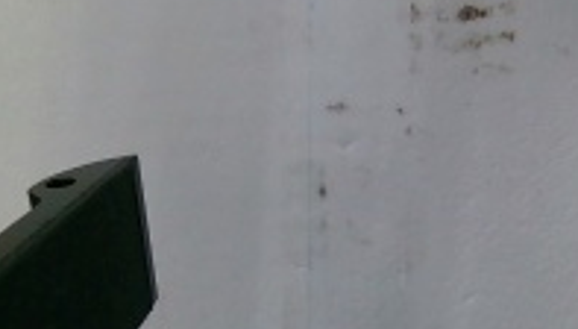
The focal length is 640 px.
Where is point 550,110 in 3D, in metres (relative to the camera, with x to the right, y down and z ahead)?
(0.097, -0.020, 0.225)

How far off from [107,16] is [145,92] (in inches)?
1.27

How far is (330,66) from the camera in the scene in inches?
9.41

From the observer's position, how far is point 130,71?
0.253 metres

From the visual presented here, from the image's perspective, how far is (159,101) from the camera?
25.1 centimetres

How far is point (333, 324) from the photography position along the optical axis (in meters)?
0.241

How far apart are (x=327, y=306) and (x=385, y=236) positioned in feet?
0.114

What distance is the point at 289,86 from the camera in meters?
0.242

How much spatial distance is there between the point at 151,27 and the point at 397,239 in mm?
122

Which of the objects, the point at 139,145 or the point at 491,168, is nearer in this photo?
the point at 491,168

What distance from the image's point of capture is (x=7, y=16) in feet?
0.856

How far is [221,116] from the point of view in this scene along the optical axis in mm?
247

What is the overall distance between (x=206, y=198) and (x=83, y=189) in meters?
0.159

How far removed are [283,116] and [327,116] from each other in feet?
0.054

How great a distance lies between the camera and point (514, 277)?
22.8 centimetres

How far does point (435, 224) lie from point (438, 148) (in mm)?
29

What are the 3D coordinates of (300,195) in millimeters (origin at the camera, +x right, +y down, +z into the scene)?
(5, 12, 242)

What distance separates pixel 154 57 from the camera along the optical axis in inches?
9.88

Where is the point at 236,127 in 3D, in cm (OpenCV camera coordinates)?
(-1.9, -1.4, 24.6)

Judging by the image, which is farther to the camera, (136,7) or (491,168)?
(136,7)
